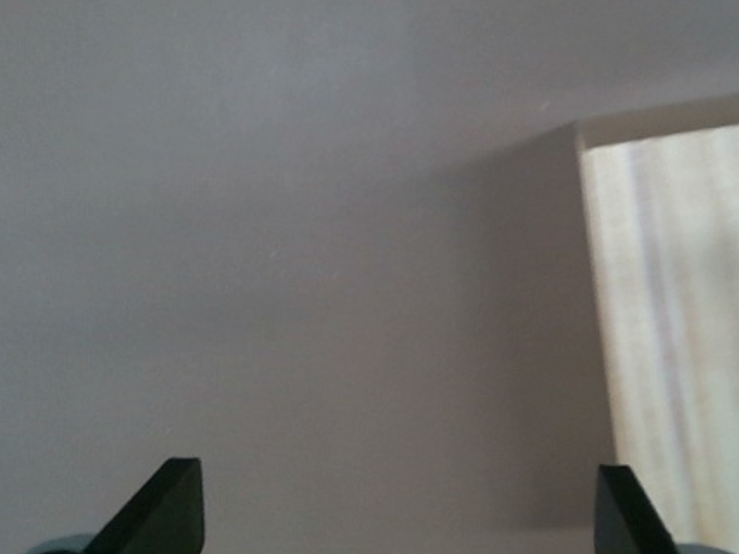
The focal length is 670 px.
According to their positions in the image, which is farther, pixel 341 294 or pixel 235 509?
pixel 235 509

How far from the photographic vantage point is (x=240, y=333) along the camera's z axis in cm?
71.6

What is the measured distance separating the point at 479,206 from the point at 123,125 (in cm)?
36.0

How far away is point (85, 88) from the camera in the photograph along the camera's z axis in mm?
682

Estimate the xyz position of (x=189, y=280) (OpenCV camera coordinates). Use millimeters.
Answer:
(-184, 3, 714)

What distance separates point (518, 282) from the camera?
0.619 meters

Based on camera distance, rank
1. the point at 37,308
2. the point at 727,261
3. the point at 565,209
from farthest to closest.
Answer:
the point at 37,308 > the point at 565,209 > the point at 727,261

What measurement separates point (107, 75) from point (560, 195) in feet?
1.475

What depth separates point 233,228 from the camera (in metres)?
0.682

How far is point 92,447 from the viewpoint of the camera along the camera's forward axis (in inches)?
32.01

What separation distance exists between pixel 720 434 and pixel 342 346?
38.1cm

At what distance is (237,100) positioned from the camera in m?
0.642

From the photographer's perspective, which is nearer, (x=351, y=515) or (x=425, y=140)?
(x=425, y=140)

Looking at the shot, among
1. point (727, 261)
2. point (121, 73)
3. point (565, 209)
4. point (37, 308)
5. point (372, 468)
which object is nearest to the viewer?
point (727, 261)

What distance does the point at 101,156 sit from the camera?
699 millimetres

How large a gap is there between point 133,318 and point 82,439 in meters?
0.176

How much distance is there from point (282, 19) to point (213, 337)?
0.330 metres

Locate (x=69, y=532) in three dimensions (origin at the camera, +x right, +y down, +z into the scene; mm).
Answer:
(-360, 309, 862)

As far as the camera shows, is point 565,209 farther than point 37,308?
No

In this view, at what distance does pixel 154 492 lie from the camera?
0.455 ft

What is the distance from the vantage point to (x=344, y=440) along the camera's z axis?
721mm

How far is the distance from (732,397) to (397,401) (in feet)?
1.184

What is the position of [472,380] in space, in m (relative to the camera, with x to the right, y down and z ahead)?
(0.103, 0.103, 0.661)
